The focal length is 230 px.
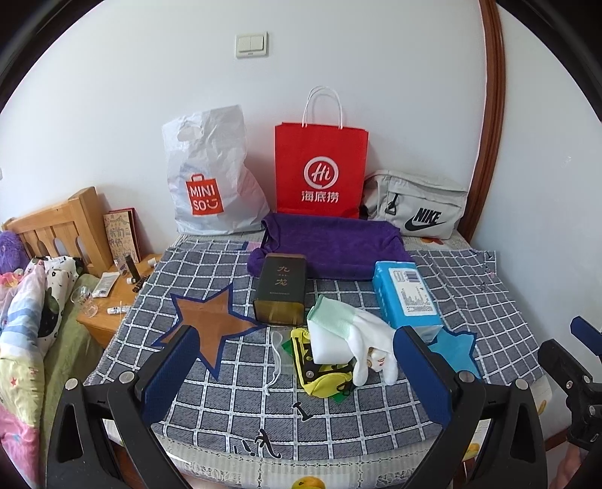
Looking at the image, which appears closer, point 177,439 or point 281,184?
point 177,439

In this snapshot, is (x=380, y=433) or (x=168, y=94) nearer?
(x=380, y=433)

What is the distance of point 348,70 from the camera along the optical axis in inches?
18.70

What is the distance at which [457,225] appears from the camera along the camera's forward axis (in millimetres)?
774

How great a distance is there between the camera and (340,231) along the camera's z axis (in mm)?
614

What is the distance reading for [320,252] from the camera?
53.9 cm

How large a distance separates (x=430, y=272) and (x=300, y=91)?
1.938 ft

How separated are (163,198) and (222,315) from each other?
1.818 feet

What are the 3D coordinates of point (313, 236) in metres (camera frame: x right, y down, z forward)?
(0.043, -0.066, 0.596)

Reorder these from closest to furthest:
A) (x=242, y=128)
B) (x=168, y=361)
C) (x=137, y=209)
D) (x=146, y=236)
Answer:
(x=168, y=361)
(x=242, y=128)
(x=137, y=209)
(x=146, y=236)

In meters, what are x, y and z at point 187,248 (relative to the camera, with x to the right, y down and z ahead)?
(-0.276, -0.033, 0.536)

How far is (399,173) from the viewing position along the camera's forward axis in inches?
22.21

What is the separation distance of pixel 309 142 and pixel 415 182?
1.035 feet

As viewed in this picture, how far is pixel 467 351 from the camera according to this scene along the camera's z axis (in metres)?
0.317

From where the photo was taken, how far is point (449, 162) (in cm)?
62.6

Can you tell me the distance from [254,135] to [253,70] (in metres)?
0.207

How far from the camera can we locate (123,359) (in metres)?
0.280
